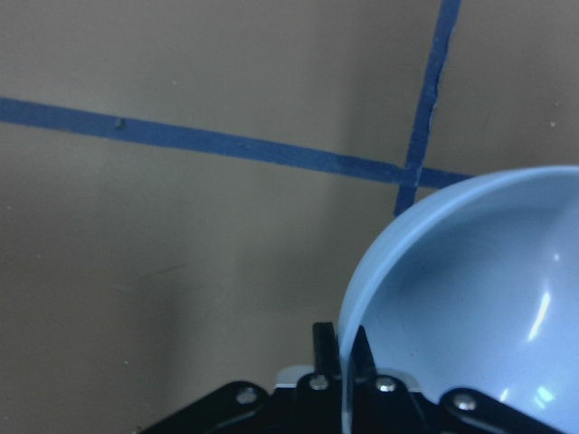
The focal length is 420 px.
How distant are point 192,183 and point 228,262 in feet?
0.136

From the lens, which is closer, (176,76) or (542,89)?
(176,76)

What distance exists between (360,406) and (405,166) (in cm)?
12.8

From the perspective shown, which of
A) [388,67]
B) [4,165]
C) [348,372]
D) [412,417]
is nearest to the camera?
[412,417]

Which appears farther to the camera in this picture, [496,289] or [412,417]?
[496,289]

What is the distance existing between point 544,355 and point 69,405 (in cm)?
22.2

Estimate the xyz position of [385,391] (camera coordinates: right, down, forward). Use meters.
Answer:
(0.025, 0.046, 0.113)

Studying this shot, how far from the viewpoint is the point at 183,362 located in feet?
0.679

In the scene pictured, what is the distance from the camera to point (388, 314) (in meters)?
0.184

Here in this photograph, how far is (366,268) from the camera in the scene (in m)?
0.156

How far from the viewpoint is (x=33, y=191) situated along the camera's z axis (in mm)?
178

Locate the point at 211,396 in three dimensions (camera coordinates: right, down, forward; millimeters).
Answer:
(-22, 48, 112)

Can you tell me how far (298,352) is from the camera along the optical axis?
0.715 ft

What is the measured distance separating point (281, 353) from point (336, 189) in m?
0.089

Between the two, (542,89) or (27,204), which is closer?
(27,204)

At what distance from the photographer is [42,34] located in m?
0.166

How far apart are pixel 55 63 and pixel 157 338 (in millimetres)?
129

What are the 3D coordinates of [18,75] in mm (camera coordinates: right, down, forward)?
(-110, -58, 168)

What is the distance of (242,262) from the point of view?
202 mm

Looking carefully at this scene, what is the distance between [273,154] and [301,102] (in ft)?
0.087

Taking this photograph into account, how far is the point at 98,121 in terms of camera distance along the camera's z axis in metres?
0.177

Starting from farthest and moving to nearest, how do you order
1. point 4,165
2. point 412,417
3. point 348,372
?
1. point 4,165
2. point 348,372
3. point 412,417

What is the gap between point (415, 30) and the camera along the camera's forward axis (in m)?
0.195
